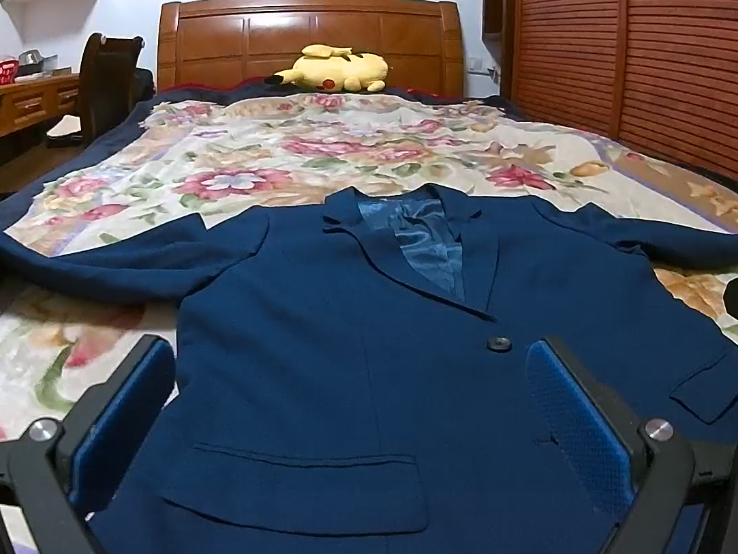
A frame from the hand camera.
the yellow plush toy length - 0.40 m
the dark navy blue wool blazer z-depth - 0.26 m
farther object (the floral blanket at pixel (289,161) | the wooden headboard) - the wooden headboard
